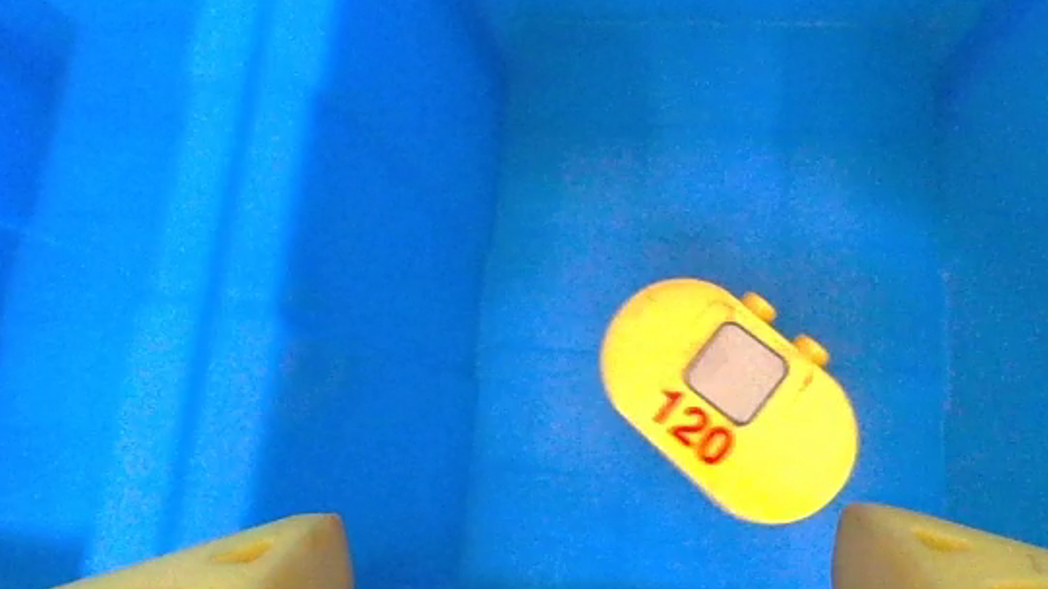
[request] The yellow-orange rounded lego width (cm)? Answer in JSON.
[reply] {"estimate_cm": 3.8}
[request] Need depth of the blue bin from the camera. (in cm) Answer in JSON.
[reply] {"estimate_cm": 13.2}
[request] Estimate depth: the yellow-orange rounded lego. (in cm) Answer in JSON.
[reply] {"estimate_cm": 17.1}
